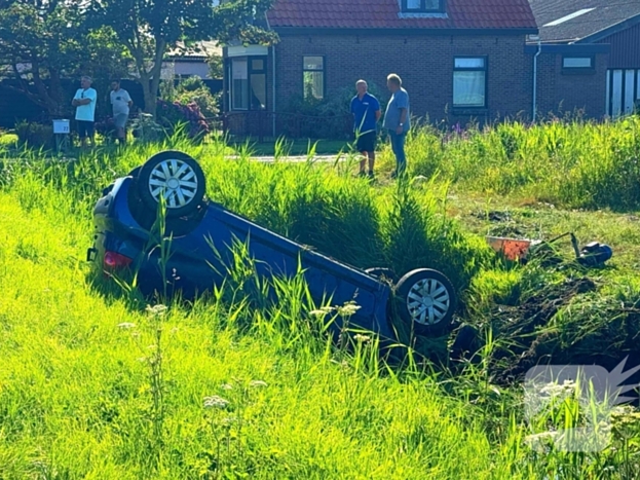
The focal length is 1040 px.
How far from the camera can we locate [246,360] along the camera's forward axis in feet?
20.0

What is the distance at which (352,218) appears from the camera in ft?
35.1

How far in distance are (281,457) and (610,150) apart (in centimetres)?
1086

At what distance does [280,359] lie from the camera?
626 centimetres

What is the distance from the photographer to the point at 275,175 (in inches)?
447

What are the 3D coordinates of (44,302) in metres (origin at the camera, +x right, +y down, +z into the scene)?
(-1.93, 0.44, 7.31)

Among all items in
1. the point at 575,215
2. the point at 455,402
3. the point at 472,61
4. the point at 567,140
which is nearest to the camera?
the point at 455,402

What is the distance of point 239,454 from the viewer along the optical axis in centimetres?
460

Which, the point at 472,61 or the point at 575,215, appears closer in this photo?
the point at 575,215

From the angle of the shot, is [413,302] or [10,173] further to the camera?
[10,173]

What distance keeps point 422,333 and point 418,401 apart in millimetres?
2624

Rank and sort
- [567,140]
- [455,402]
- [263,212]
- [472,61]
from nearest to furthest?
[455,402] → [263,212] → [567,140] → [472,61]

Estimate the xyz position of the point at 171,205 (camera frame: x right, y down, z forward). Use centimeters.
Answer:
(-120, -28, 837)

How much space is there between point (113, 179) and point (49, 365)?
7.26m

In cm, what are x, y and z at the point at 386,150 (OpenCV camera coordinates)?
(118, -158, 1840)

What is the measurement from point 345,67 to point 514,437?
27.7m

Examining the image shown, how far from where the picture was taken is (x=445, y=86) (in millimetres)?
33572

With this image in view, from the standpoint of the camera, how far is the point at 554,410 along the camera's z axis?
5763 mm

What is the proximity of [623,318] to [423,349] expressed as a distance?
65.1 inches

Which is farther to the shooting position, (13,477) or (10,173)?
(10,173)

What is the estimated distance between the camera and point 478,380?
7139 mm

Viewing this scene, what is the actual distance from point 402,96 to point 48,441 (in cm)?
1246

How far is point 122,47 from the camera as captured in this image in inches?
1126
